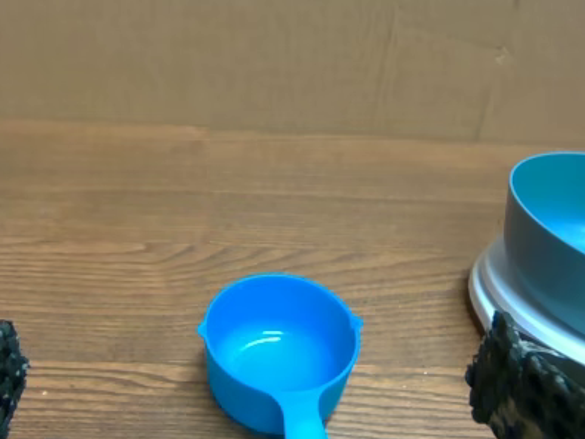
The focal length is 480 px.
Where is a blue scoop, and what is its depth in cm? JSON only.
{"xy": [278, 330], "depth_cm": 31.3}
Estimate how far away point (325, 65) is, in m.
0.594
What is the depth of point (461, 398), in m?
0.290
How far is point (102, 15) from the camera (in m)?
0.558
